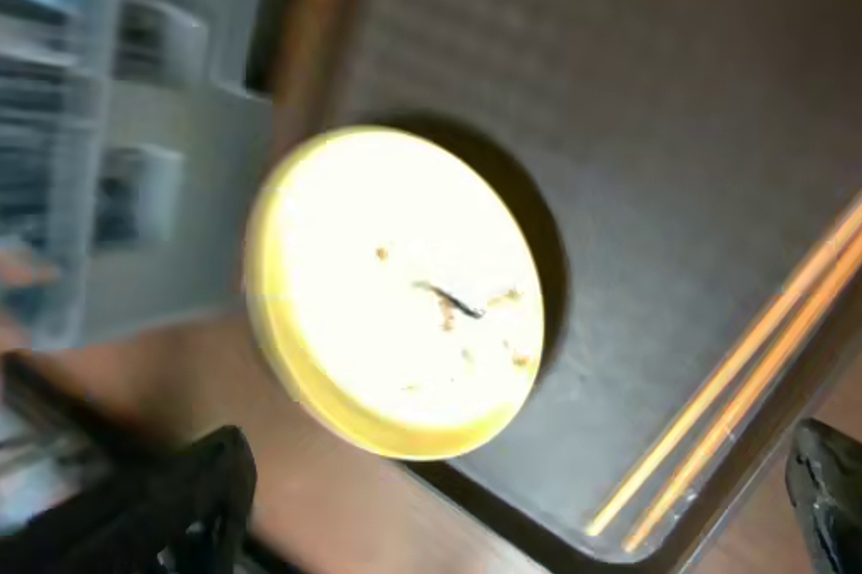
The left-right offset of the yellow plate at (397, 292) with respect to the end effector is 6.6 centimetres left.
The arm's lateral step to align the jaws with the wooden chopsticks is 12.4 centimetres right.
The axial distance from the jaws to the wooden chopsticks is 13.8 centimetres.
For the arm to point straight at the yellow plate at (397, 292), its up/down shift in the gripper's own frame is 7.0 centimetres down.
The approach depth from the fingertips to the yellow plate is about 21.0 centimetres.
